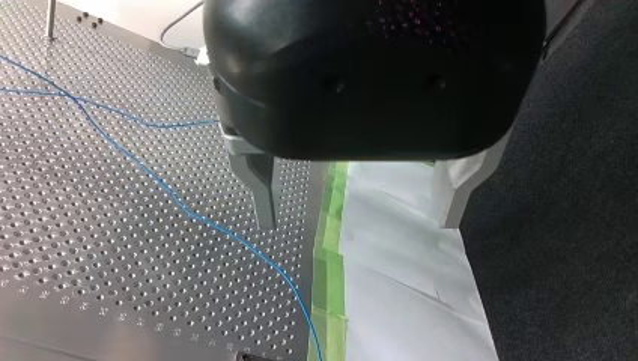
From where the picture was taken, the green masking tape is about 0.615 metres away.
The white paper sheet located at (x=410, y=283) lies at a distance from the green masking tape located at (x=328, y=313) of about 0.188 metres.
